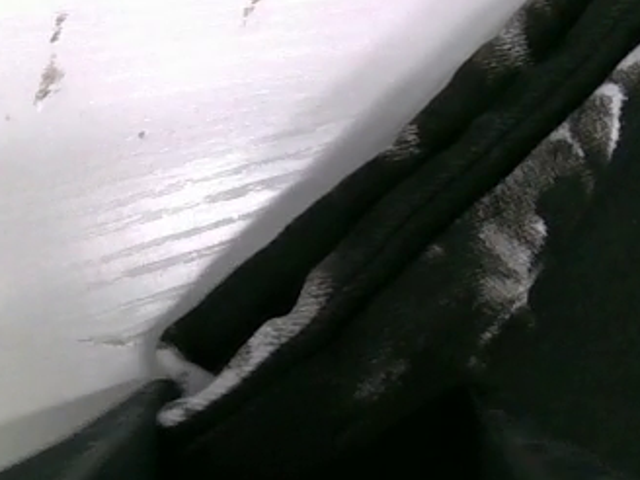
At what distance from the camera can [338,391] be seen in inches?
5.19

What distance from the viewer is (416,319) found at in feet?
0.446

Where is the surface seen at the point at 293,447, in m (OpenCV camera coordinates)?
(-0.005, 0.036, 0.130)

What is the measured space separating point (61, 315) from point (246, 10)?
0.069 m

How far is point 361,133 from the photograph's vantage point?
16.2 centimetres

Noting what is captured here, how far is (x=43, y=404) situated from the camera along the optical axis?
138 mm

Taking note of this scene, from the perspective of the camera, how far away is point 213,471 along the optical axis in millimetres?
127

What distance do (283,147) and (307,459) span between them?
62 millimetres

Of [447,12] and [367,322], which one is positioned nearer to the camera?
[367,322]

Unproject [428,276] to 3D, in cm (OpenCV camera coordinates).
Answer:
(2.0, 0.7, 13.7)

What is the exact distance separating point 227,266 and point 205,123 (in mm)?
28

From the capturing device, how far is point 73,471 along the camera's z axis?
9.6 centimetres

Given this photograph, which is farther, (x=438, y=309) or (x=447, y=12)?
(x=447, y=12)

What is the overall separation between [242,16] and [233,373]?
0.071 meters

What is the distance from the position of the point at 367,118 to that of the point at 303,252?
0.036m

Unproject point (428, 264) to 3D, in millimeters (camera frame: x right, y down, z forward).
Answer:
(20, 5, 138)

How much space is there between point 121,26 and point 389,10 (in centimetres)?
5.6

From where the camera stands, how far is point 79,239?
142 mm

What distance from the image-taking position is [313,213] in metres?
0.154

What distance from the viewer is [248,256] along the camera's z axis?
6.00 inches
